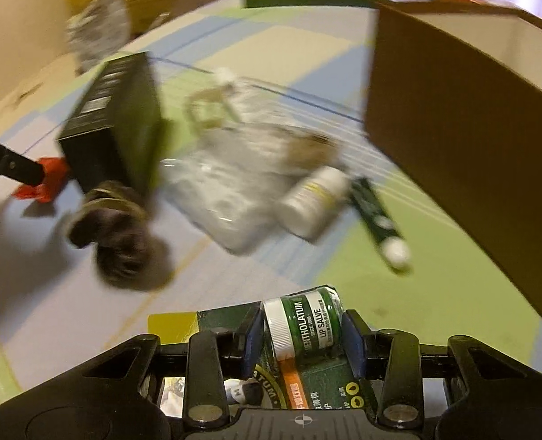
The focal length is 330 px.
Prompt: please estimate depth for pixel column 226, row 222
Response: approximately 0.196 m

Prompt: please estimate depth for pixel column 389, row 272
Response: approximately 0.190 m

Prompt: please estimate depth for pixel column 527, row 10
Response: approximately 0.791 m

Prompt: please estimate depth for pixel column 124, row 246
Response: approximately 0.174 m

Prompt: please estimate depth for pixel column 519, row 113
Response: approximately 0.128 m

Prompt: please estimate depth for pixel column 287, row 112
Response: approximately 0.303 m

